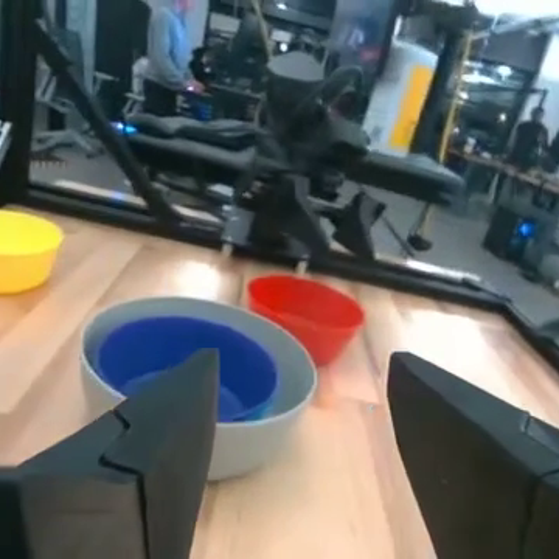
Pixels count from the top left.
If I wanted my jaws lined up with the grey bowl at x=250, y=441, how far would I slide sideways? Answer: left by 0.8 inches
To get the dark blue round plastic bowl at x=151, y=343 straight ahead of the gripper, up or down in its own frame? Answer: down
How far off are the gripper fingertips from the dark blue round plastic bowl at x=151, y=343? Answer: 11.1 inches
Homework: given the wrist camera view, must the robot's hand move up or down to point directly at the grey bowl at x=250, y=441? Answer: down
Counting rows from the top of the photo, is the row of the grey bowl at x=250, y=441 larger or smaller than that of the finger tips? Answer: larger
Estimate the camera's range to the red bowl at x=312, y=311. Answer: 21.6 inches
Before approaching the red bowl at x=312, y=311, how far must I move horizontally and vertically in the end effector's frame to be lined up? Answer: right by 1.6 inches, down by 6.5 inches
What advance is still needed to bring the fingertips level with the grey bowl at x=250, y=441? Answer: 5.8 inches
